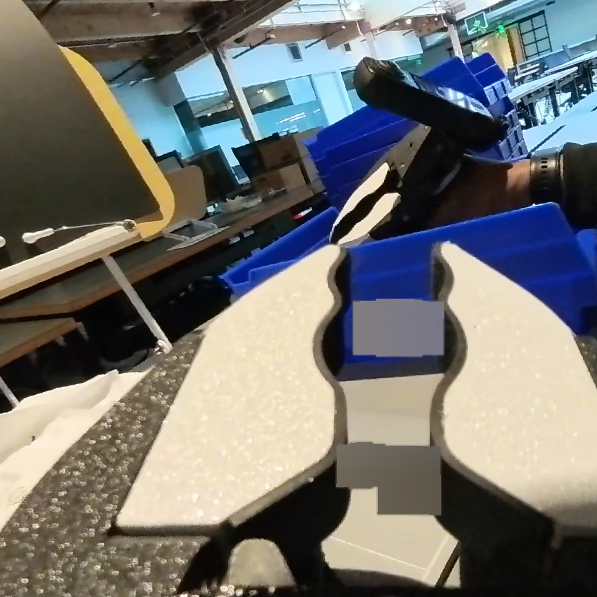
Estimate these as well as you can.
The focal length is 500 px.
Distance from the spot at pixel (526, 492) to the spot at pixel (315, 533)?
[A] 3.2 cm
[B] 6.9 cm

[A] 3.2 cm

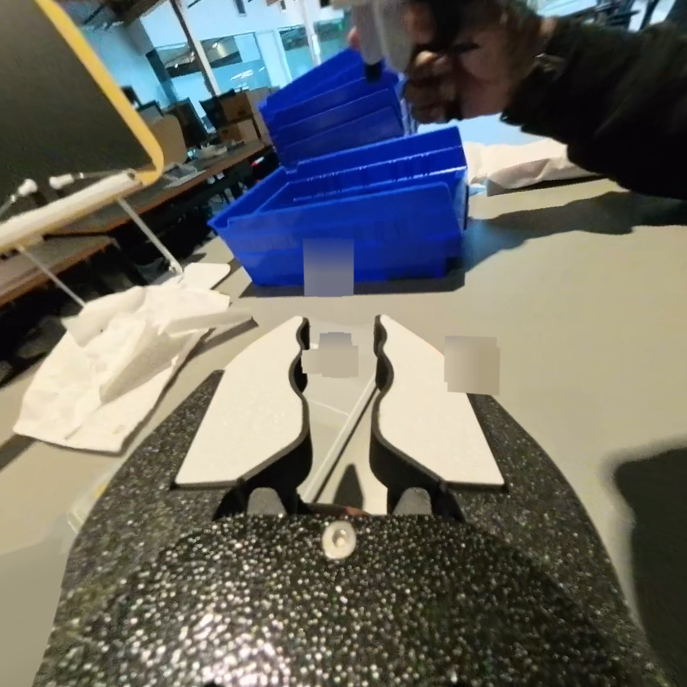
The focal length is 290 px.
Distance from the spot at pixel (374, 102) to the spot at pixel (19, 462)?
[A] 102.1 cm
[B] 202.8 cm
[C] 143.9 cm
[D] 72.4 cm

[D] 72.4 cm

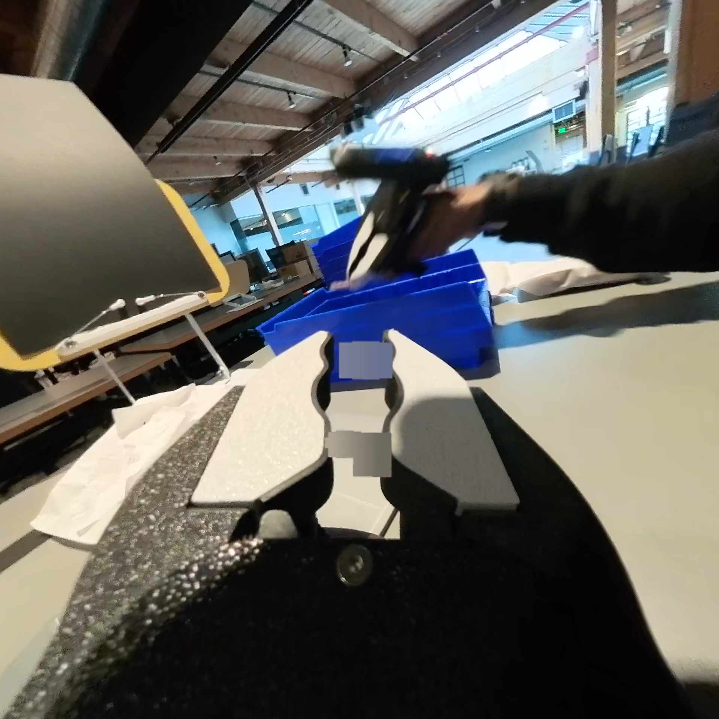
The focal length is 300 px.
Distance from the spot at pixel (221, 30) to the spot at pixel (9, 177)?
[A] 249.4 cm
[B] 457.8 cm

[A] 249.4 cm

